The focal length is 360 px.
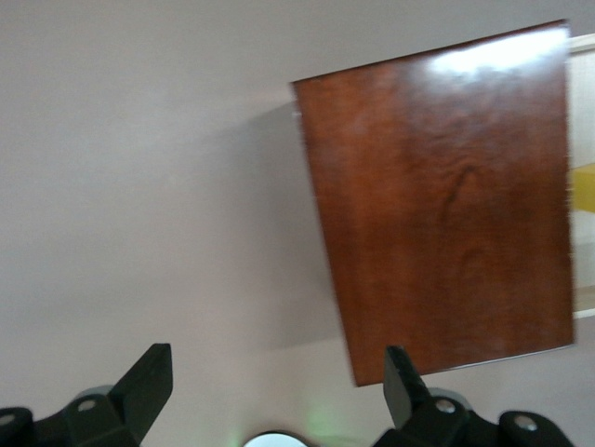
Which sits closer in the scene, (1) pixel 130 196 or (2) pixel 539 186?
(2) pixel 539 186

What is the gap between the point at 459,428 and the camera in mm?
95

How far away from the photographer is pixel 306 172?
22.57 inches

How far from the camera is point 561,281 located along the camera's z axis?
0.39 meters

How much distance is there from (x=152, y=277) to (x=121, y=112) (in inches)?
10.74

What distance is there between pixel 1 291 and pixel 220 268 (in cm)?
39.4

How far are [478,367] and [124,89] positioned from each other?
2.520 ft

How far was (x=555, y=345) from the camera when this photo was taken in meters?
0.41

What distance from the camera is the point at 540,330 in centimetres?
40.2

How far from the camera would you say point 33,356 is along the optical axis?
2.171 ft

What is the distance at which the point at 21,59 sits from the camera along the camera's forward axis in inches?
21.09

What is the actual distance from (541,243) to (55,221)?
27.59 inches

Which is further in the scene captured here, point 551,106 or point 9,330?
point 9,330

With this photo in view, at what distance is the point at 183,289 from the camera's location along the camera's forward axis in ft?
2.05

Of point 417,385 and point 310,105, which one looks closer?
point 417,385

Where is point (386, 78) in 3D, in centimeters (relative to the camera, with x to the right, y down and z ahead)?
(8.1, -14.0, 33.8)

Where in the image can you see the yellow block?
[584,189]

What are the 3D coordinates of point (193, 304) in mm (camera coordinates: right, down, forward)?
(-187, 134, 632)
